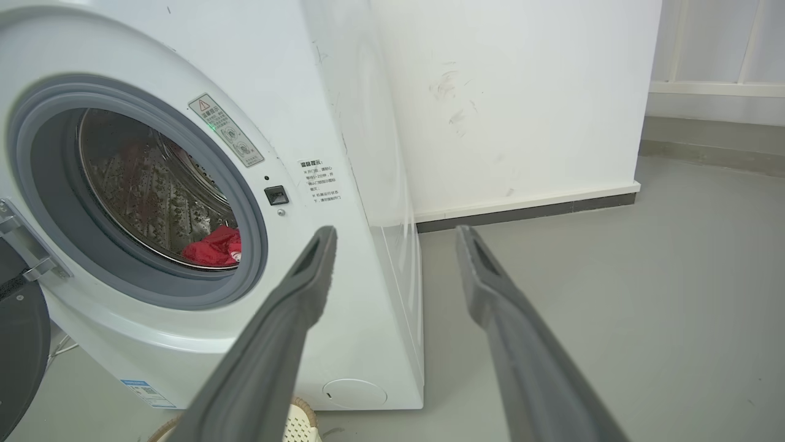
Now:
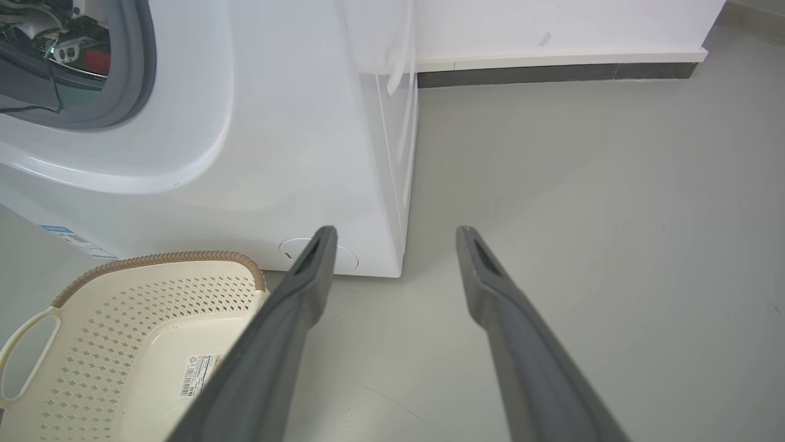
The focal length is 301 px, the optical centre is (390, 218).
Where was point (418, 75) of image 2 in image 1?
[417, 224]
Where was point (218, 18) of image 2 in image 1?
hidden
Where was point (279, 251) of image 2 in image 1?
[323, 392]
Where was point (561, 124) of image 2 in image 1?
[538, 254]
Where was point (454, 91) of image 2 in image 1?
[448, 234]
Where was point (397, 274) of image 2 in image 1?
[420, 404]
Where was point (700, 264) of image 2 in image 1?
[676, 365]
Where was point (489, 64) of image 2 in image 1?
[472, 212]
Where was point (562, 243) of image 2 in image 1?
hidden
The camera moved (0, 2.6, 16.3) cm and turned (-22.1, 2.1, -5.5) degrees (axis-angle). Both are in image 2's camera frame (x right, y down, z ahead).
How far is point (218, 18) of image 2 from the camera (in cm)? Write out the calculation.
Match in image 1: hidden, so can't triangulate
Depth ~ 19.5 cm
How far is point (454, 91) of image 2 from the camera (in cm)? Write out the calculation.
Match in image 1: (448, 234)
Lens distortion: small
Corrected for the turn = (448, 234) rotated by (22.1, -2.1, 5.5) degrees = (443, 120)
Parallax in y = 120 - 91 = 29 px
Pixels from centre = 120 - 218 = -98 px
Depth = (focal length * move down - pixels from centre * move ahead) / parallax = (301 * 2.6 - (-98) * 16.3) / 29 = (782.6 - (-1597.4)) / 29 = 2380 / 29 = 82.1 cm
